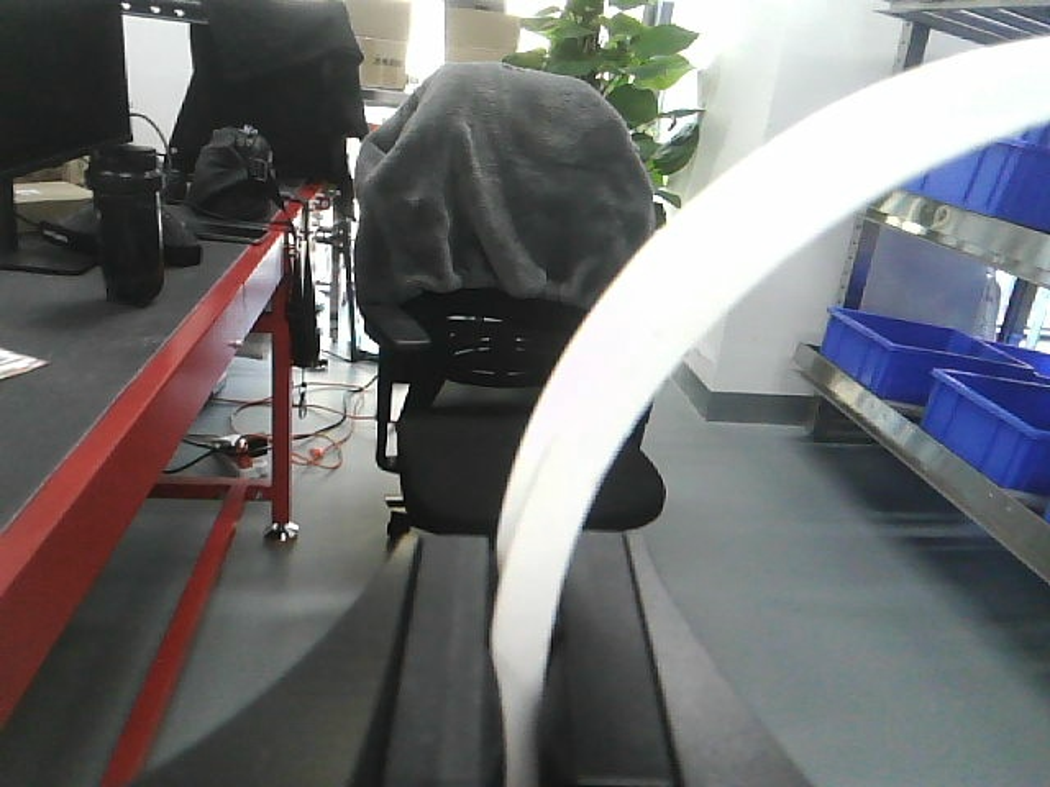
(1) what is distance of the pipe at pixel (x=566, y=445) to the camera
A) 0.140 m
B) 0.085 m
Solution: B) 0.085 m
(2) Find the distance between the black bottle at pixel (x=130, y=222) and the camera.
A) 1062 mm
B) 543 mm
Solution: A) 1062 mm
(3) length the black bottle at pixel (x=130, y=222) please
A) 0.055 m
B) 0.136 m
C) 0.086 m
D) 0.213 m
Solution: D) 0.213 m
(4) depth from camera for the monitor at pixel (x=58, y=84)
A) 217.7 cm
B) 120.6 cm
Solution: B) 120.6 cm
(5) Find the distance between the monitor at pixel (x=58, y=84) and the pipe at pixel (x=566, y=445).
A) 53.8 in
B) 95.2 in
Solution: A) 53.8 in
